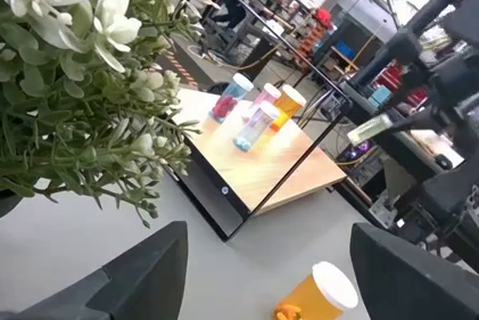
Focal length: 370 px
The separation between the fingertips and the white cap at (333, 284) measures 0.21 m.
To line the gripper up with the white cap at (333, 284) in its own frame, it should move 0.07 m right and 0.13 m down.
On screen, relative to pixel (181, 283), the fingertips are higher.
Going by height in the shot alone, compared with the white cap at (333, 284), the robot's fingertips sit higher.
